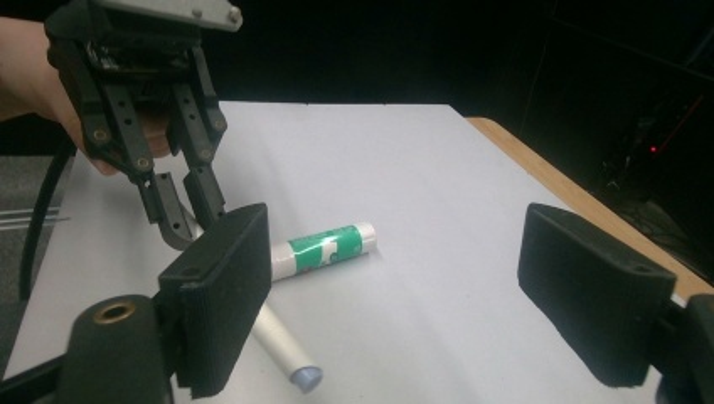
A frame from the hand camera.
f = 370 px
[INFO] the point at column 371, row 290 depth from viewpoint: 277mm.
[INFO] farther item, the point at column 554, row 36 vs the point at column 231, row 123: The point at column 554, row 36.
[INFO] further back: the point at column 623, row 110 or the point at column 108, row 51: The point at column 623, row 110.
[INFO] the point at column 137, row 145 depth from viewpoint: 185mm.
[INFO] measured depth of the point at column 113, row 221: 279mm.
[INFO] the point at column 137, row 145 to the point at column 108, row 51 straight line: 51mm.
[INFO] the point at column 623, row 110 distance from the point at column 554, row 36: 360mm.
